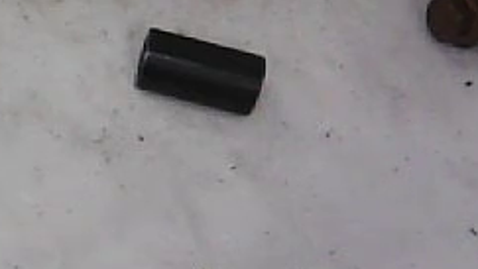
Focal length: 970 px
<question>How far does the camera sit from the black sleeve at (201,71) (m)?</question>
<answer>That's 0.266 metres.</answer>
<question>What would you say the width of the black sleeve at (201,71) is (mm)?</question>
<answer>I'd estimate 17 millimetres.</answer>
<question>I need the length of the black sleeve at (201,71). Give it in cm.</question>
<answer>Somewhere around 3.4 centimetres.</answer>
